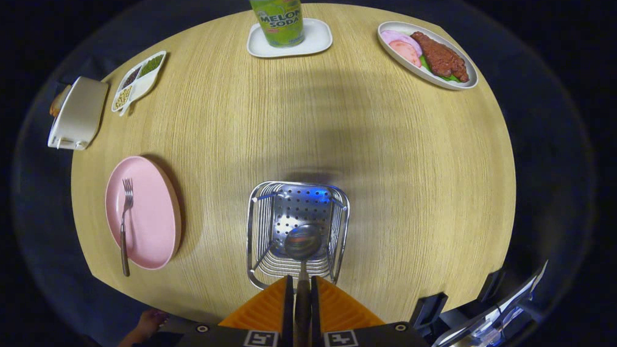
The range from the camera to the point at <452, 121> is 23.7 cm.
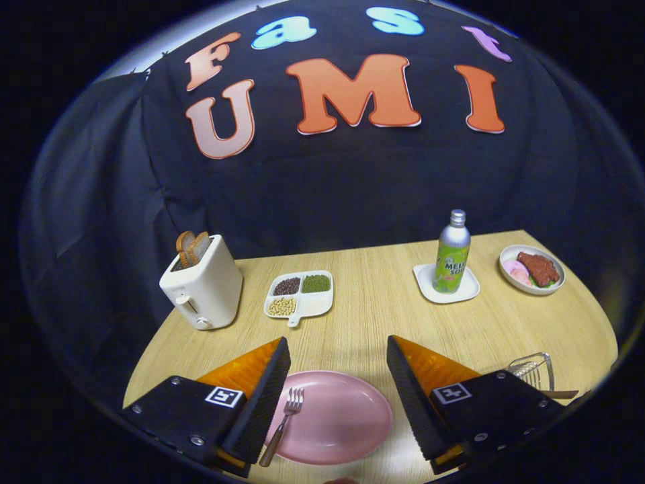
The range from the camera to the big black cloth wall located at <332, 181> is 66.3 cm.
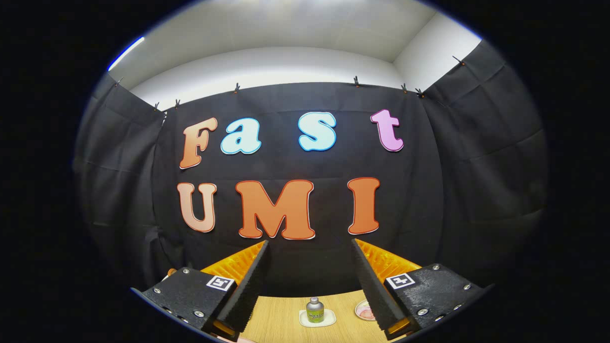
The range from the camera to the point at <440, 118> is 82.1 cm.
